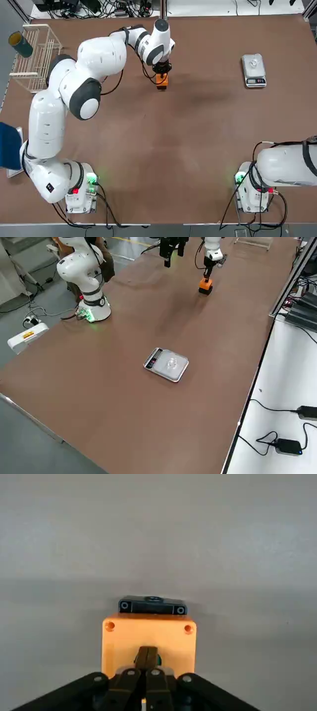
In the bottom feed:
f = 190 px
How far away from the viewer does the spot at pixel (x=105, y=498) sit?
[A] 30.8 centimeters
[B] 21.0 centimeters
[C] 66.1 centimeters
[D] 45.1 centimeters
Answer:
[B] 21.0 centimeters
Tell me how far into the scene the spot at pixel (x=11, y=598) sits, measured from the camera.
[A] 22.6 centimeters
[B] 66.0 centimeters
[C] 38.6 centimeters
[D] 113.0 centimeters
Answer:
[A] 22.6 centimeters
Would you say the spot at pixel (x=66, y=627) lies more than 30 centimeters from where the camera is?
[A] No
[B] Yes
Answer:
[A] No
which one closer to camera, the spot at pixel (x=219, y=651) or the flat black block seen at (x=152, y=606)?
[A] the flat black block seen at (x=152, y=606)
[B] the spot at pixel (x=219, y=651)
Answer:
[A] the flat black block seen at (x=152, y=606)
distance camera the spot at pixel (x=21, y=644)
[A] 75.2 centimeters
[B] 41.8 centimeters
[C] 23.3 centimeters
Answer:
[C] 23.3 centimeters
